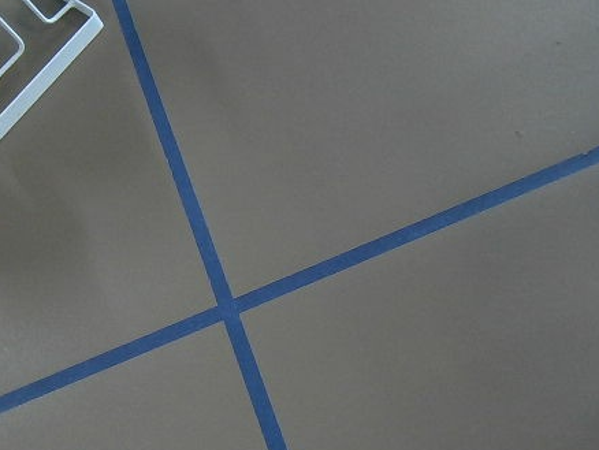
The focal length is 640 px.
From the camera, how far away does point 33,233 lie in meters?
0.417

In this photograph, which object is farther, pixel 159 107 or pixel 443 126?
pixel 159 107

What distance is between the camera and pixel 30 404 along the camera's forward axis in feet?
1.230

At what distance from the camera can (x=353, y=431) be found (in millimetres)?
341

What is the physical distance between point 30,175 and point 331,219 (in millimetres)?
205

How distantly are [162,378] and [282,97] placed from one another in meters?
0.194

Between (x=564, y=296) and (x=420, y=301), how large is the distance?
0.080m

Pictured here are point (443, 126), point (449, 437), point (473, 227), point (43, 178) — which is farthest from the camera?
point (43, 178)

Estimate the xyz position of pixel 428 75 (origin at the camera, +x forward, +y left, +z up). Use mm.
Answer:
(415, -84, 97)

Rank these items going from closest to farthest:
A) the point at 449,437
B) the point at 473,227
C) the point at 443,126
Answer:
the point at 449,437
the point at 473,227
the point at 443,126

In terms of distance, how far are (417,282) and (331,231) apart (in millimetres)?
60

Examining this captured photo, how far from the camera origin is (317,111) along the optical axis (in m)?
0.418

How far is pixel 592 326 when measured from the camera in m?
0.341

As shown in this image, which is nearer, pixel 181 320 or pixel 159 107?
pixel 181 320

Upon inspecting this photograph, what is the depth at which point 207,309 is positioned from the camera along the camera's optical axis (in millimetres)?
380

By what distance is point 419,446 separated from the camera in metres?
0.333

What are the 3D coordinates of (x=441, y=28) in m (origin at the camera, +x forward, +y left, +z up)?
(0.426, -0.094, 0.131)

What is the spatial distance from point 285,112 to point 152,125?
0.090m

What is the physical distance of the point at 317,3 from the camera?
449 millimetres

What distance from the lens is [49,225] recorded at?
0.417 meters

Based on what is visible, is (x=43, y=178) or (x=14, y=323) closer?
(x=14, y=323)

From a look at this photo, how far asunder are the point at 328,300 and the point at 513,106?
0.169m

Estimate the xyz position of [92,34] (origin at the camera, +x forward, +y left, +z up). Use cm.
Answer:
(46.7, 14.7, 13.5)
